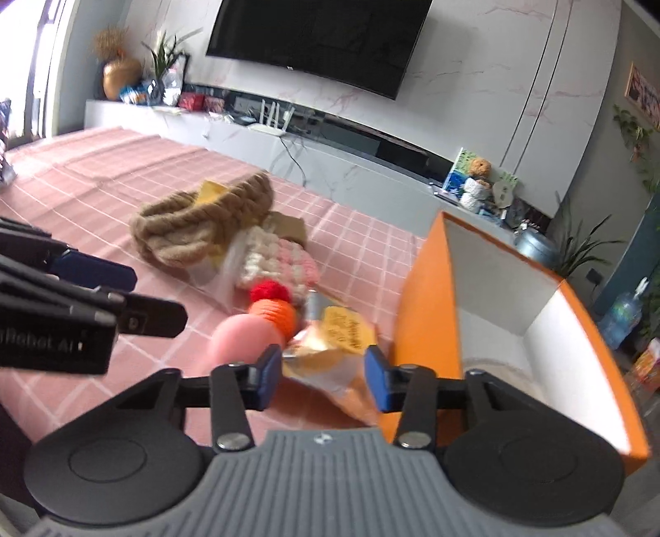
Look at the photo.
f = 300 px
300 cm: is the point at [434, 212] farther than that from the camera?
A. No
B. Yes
A
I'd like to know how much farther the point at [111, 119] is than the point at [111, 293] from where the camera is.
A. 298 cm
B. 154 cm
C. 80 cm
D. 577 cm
B
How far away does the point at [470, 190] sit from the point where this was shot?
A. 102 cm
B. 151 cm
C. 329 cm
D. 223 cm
B
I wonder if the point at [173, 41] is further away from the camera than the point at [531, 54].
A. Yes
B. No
A
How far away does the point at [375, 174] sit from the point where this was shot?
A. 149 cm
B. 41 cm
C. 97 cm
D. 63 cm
A
